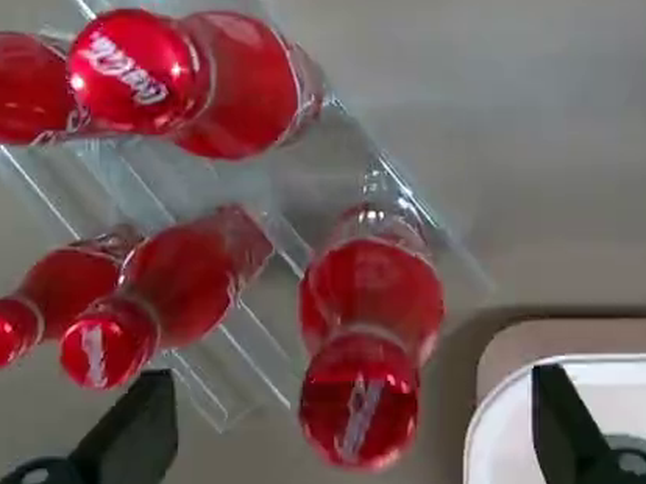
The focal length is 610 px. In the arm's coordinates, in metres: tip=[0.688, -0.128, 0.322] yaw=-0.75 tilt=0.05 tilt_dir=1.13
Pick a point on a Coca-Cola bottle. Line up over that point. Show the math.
Coca-Cola bottle: pixel (359, 352)
Going straight down, the gripper lands at: (359, 370)
Offset right in the image ≈ 0.000 m
Offset up in the image ≈ 0.010 m
Image right, in the arm's axes = (cos(yaw), sin(yaw)) = (cos(-0.75), sin(-0.75)) = (0.732, -0.682)
Image up, in the arm's axes = (-sin(yaw), cos(yaw)) = (0.682, 0.732)
Move = offset right * image right + offset up * image up = 0.000 * (0.732, -0.682) + 0.010 * (0.682, 0.732) = (0.007, 0.007) m
Target = tip + move = (0.688, -0.128) + (0.007, 0.007) = (0.695, -0.121) m
Distance to move = sqrt(0.007^2 + 0.007^2) = 0.010 m
Lined up to begin with (within 0.02 m)? 0.010 < 0.02, so yes
